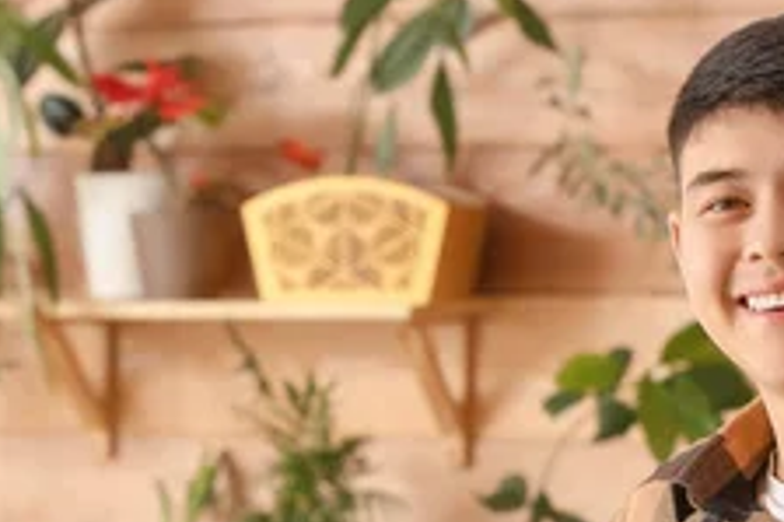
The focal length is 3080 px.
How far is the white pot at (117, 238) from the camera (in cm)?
384.0
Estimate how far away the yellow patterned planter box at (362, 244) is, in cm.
370.3
